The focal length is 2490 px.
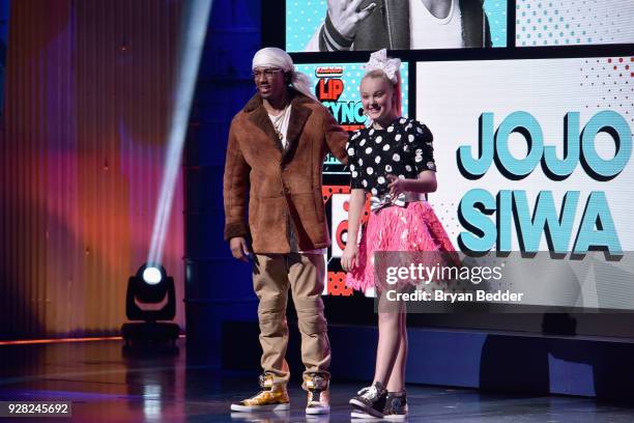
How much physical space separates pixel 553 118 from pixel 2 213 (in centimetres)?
648

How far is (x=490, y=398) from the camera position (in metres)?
11.9

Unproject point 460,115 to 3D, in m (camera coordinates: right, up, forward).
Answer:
(0.79, 0.53, 13.71)

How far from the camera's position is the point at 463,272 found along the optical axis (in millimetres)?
13587

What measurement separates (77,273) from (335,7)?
557 cm

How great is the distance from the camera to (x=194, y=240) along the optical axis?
18550 mm

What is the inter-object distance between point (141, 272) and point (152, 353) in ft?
6.43

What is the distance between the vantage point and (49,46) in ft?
62.0

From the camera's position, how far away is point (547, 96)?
1330 cm

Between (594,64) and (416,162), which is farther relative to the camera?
(594,64)

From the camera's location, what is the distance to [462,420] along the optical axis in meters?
10.3

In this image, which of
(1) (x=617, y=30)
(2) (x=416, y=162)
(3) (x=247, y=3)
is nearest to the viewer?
(2) (x=416, y=162)

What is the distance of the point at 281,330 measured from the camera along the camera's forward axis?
35.6 feet

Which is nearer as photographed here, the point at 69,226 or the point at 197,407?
the point at 197,407

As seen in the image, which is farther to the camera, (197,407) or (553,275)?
(553,275)

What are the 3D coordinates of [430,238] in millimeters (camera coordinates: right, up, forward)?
(459, -111, 10087)

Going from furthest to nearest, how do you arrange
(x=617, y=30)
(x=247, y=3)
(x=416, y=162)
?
(x=247, y=3)
(x=617, y=30)
(x=416, y=162)

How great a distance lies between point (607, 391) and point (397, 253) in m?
2.10

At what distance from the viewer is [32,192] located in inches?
741

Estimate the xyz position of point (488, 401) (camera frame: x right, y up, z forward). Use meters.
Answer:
(0.80, -0.89, 11.65)

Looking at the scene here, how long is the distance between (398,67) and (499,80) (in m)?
3.29

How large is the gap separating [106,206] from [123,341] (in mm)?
1191

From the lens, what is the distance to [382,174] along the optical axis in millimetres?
10202
